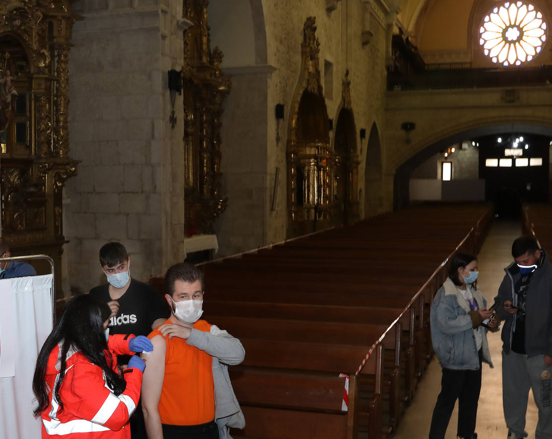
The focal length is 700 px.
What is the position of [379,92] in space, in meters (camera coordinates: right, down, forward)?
(3.43, -4.17, 23.41)

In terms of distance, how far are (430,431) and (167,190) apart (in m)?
5.22

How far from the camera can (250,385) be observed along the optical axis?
4061mm

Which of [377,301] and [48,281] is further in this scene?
[377,301]

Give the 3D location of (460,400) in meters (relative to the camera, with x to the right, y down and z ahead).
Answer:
(1.22, 1.19, 4.65)

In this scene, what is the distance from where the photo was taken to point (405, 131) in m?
23.9

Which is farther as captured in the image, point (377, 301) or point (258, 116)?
point (258, 116)

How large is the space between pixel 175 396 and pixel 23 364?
2.87ft

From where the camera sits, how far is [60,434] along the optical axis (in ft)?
7.96

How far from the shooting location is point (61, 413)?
7.89ft

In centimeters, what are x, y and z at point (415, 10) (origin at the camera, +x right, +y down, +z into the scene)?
(575, -860, 2935)

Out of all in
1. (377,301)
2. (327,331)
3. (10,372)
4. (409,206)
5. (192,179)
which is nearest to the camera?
(10,372)

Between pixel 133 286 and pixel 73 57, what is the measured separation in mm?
6296

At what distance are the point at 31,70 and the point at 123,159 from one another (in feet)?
5.04

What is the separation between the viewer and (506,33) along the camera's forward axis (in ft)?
104

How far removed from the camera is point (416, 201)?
2934 cm

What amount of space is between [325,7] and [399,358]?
504 inches

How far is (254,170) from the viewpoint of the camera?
1278 cm

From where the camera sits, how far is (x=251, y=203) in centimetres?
1283

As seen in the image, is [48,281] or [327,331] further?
[327,331]

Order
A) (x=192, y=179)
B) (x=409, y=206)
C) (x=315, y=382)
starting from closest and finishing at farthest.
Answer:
(x=315, y=382) → (x=192, y=179) → (x=409, y=206)

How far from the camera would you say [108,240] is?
29.5 ft

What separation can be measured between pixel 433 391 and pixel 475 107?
1852cm
